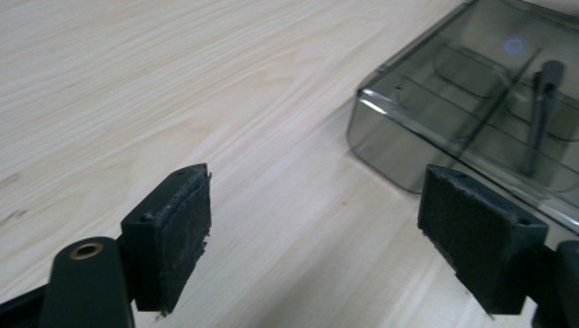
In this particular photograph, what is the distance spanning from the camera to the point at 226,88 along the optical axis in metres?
0.23

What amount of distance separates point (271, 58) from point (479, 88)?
176mm

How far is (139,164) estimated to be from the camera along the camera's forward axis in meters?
0.18

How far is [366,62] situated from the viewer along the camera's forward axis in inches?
10.14

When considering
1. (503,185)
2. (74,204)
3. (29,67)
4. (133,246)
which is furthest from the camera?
(29,67)

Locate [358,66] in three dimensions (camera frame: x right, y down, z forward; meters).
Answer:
(0.059, -0.084, 0.253)

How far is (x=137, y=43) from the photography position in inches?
10.03

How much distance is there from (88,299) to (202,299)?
0.338ft

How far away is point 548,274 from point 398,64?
146mm

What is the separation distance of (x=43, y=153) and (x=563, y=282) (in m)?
0.24

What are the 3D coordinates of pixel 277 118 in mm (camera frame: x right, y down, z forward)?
(-8, -33, 213)

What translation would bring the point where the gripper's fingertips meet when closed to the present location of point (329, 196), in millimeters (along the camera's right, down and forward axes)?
(15, 12, 66)

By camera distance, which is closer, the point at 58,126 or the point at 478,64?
the point at 58,126

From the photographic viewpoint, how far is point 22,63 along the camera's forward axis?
0.23m

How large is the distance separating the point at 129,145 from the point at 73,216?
0.05 metres

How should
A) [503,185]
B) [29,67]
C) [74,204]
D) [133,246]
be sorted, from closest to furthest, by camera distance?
[133,246] < [503,185] < [74,204] < [29,67]

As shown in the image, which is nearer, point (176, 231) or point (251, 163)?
point (176, 231)

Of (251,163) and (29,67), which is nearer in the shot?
(251,163)

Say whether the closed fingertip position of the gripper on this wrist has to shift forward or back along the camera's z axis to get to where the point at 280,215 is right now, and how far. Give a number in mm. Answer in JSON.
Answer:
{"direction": "forward", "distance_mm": 57}

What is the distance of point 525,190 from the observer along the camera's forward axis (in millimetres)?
136

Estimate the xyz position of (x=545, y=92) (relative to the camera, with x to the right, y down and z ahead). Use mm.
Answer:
(174, -49, 200)

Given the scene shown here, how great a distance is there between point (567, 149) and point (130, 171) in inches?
11.74

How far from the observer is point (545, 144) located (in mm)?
212

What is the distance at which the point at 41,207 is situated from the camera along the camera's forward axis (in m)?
0.16

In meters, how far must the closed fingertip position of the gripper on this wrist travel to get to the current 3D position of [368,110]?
0.07

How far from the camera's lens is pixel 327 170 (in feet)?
0.62

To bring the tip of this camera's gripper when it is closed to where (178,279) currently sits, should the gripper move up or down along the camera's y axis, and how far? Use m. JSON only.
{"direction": "down", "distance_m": 0.020}
